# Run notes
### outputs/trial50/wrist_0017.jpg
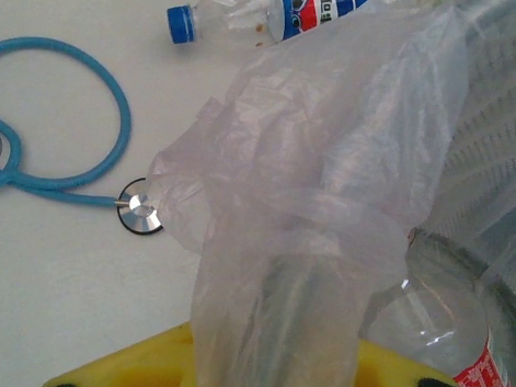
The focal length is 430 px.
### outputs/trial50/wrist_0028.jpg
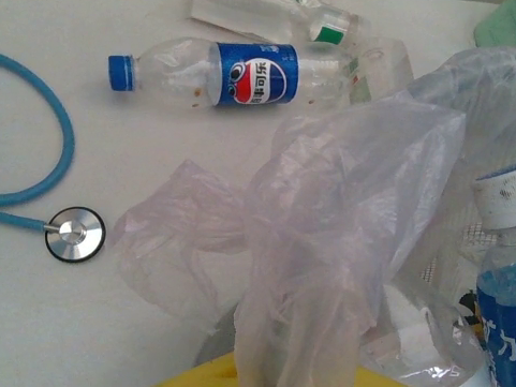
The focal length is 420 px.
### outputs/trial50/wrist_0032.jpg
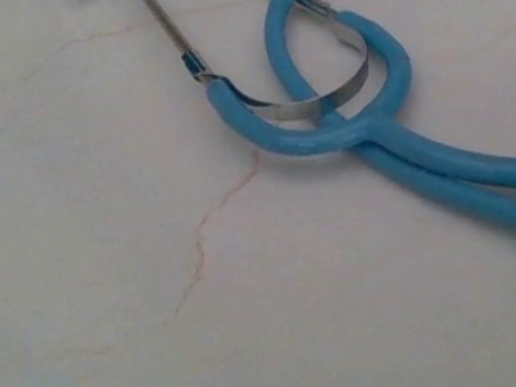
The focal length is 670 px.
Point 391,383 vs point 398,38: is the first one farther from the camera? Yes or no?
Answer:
no
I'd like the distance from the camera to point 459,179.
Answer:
Around 19.2 centimetres.
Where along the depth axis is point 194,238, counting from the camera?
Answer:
Approximately 21.6 centimetres.
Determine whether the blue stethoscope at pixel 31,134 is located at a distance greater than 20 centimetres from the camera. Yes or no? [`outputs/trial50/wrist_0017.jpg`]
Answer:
yes
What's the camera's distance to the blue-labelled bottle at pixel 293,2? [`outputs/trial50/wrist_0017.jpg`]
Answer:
Looks like 35.2 centimetres.
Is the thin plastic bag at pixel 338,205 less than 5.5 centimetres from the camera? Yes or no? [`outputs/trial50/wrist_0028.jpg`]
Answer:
no
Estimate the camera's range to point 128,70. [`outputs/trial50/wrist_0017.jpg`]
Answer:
37.9 centimetres or so.
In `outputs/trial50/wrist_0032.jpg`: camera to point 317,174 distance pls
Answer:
The depth is 21.6 centimetres.
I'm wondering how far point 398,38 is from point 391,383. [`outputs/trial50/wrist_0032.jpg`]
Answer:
That's roughly 13.0 centimetres.
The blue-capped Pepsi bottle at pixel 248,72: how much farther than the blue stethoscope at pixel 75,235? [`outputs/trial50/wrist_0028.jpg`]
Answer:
by 5.3 centimetres
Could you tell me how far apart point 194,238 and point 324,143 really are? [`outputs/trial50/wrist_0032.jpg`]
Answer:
It comes to 5.1 centimetres.
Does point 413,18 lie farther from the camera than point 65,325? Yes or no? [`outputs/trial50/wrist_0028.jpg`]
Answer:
yes
